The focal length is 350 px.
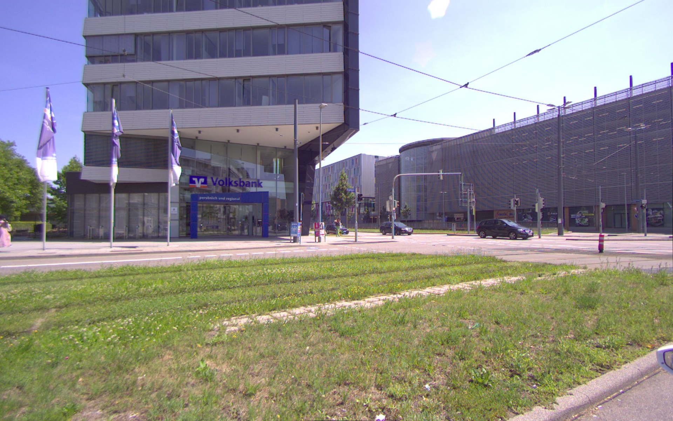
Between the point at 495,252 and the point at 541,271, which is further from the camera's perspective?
the point at 495,252

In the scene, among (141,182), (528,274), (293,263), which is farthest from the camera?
(141,182)

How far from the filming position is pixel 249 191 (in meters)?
29.8

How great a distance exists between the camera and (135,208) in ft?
98.6

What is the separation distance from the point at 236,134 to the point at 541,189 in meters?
65.5

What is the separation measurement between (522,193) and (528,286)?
76851 millimetres

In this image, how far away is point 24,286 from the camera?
7.35 metres

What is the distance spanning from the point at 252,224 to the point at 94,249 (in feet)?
55.2

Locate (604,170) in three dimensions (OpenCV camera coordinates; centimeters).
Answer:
(4710, -724, 6125)

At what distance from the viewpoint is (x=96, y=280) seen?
8.02 metres

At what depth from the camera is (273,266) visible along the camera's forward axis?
33.7 ft

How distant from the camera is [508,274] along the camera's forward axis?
8803 millimetres

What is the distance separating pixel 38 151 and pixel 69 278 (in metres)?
9.73

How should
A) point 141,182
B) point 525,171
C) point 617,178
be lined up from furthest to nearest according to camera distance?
point 525,171, point 617,178, point 141,182

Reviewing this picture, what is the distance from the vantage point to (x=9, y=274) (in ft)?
28.1

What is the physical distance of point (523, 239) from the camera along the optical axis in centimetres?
2385

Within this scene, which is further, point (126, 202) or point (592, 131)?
point (592, 131)

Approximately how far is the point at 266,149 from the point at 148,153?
33.8 ft

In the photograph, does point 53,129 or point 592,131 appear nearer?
point 53,129

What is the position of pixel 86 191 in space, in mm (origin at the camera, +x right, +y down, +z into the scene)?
(-21910, -1803, 29980)

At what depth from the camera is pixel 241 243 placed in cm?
1882

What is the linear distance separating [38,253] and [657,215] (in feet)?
247

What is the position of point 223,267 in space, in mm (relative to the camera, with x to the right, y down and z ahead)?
(-3493, 1563, 10386)
